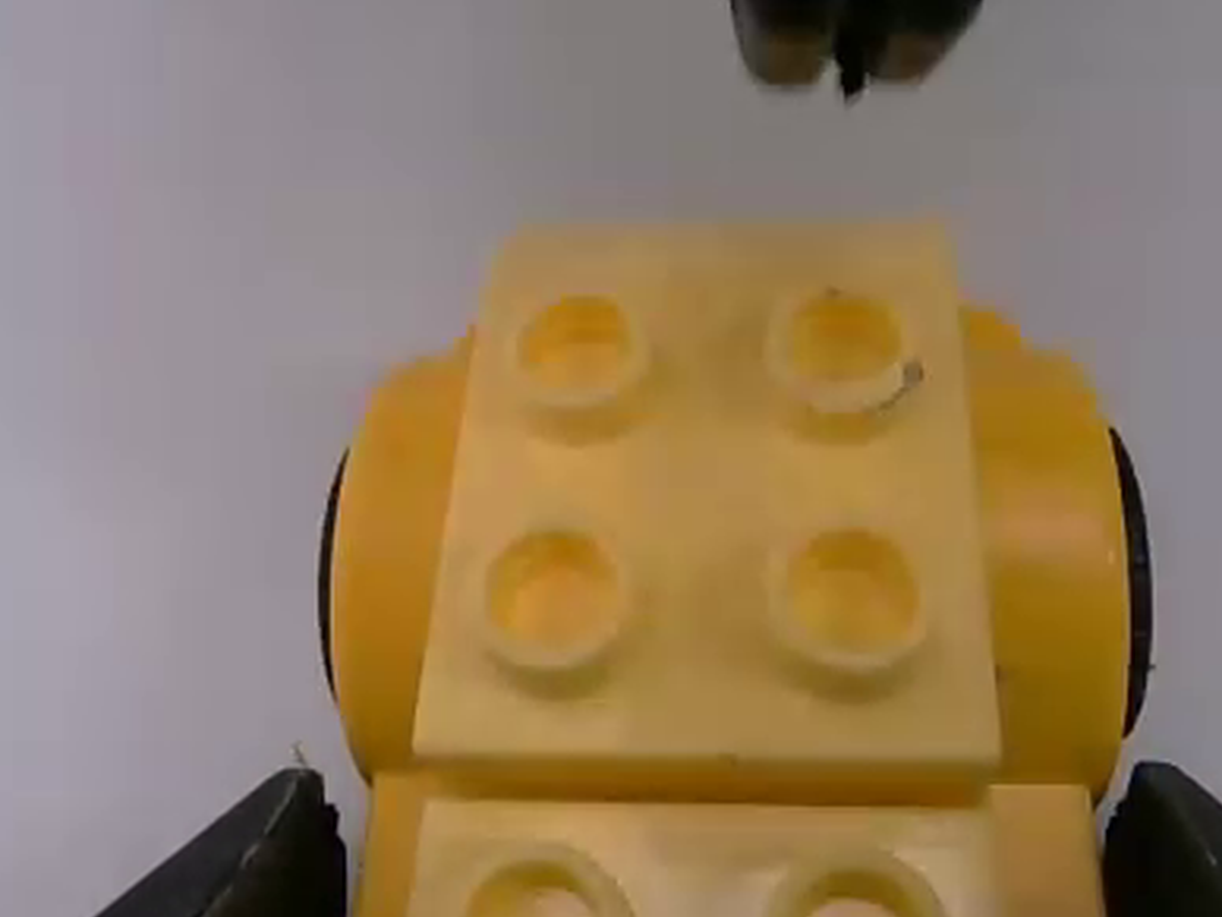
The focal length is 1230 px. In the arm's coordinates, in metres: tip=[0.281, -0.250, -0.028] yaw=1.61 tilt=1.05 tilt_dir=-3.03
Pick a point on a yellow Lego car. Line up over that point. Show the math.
Yellow Lego car: pixel (700, 691)
Where the gripper would land: (701, 845)
Error right in the picture: about 0.004 m
Error up in the picture: about 0.000 m
Picture right, in the arm's axes = (cos(yaw), sin(yaw)) = (cos(1.61), sin(1.61)) = (-0.039, 0.999)
Picture up, in the arm's axes = (-sin(yaw), cos(yaw)) = (-0.999, -0.039)
Move = error right * picture right + error up * picture up = 0.004 * (-0.039, 0.999) + 0.000 * (-0.999, -0.039) = (0.000, 0.004) m
Goal = tip + move = (0.281, -0.250) + (0.000, 0.004) = (0.281, -0.246) m
Distance to move = sqrt(0.000^2 + 0.004^2) = 0.004 m
Already lined up (within 0.02 m)? 0.004 < 0.02, so yes
